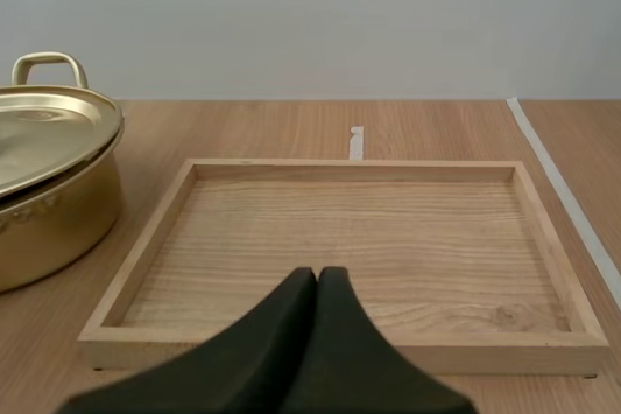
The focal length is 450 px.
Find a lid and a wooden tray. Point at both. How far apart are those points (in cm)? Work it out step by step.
Lid: pixel (49, 126), depth: about 28.7 cm
Wooden tray: pixel (451, 251), depth: about 28.8 cm
Offset across the image: about 27.0 cm
Depth offset = 28.8 - 28.7 = 0.1 cm
Total distance = sqrt(offset across the image^2 + depth offset^2) = sqrt(27.0^2 + 0.1^2) = 27.0 cm
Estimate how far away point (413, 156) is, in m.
0.392
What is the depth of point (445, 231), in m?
0.303
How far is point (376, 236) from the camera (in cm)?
29.9
